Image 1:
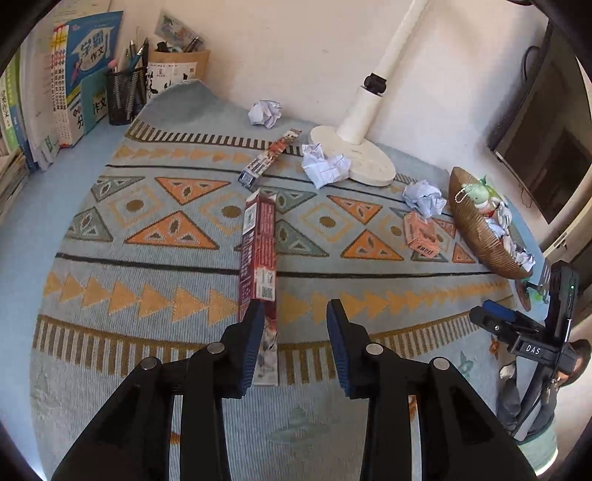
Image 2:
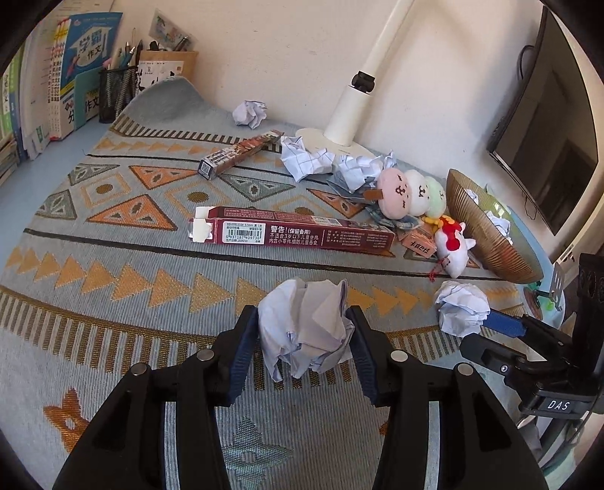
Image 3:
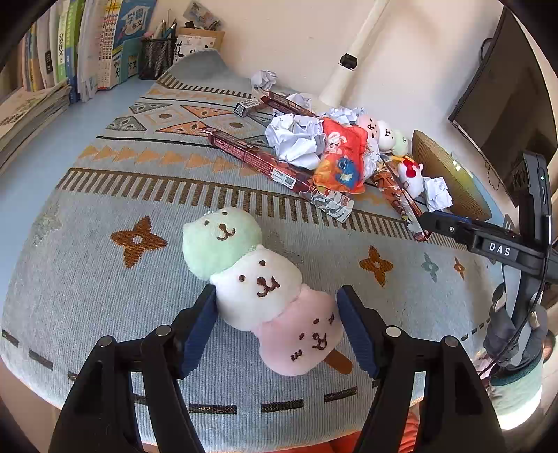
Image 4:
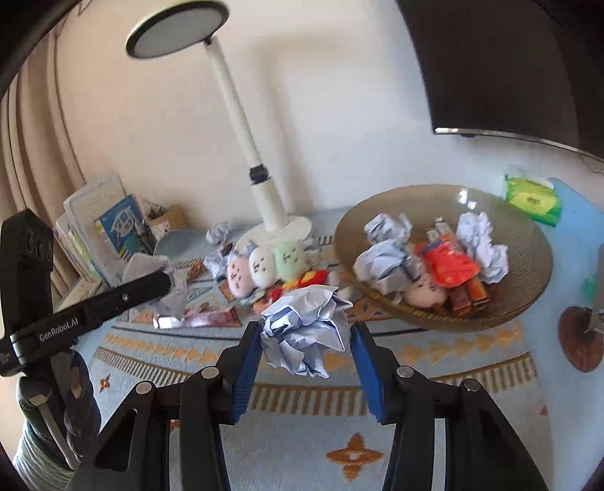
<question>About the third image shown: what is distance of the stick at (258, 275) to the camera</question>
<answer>106mm</answer>
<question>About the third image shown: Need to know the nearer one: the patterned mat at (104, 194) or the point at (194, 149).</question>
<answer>the patterned mat at (104, 194)</answer>
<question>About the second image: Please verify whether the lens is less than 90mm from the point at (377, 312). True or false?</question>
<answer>false</answer>
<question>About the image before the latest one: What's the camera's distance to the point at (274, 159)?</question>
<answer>198mm</answer>
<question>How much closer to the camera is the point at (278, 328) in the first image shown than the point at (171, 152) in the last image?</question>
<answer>298mm</answer>
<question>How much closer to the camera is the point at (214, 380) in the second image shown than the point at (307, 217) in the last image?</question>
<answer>426mm</answer>
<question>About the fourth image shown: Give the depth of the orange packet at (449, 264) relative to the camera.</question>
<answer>212mm</answer>
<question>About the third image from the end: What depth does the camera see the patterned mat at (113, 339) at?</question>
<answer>91mm</answer>
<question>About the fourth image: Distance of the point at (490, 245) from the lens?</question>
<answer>203mm</answer>
